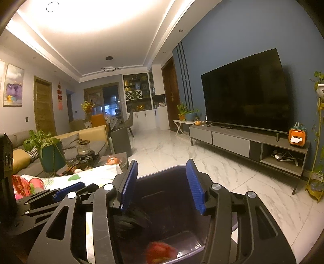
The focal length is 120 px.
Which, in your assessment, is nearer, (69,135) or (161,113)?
(69,135)

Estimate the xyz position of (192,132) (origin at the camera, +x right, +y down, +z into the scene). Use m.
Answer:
(0.553, -0.013, 2.130)

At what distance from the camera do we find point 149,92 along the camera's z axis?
4719mm

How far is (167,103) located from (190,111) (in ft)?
5.803

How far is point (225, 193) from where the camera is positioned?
6.1cm

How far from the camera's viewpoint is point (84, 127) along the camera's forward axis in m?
2.540

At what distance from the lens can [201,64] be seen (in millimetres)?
1986

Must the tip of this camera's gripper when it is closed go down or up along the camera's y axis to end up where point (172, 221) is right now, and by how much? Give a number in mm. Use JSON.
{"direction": "down", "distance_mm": 235}

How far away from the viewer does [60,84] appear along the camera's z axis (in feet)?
9.486

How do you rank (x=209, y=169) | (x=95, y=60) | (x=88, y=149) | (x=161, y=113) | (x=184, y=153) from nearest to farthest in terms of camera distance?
1. (x=88, y=149)
2. (x=209, y=169)
3. (x=184, y=153)
4. (x=95, y=60)
5. (x=161, y=113)

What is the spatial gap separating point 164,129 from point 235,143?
3.095 meters

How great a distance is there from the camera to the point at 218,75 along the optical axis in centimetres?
149.6

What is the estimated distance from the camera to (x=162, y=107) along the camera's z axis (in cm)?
439.1

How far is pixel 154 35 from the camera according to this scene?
2354 millimetres

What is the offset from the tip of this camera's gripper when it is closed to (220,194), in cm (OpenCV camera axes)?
(3.4, -0.1, -6.9)

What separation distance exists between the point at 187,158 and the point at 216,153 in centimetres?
43.5

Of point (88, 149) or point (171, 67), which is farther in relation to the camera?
point (171, 67)

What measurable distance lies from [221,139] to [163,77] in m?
3.419

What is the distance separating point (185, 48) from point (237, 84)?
1.769m

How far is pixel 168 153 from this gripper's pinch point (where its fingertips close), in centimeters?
197.2

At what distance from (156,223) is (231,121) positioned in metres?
1.584

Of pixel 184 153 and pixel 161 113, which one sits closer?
pixel 184 153

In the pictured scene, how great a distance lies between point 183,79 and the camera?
2.826 meters

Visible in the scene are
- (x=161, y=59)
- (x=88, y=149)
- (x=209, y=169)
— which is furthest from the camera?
(x=161, y=59)

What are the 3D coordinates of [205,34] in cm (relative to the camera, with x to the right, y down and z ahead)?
(78.1, -169.6, 155.0)

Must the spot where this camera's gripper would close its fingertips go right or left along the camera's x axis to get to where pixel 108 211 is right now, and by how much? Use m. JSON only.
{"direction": "left", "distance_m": 0.028}

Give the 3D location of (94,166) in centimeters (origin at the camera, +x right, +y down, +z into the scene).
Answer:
(-48.9, 24.9, 81.9)
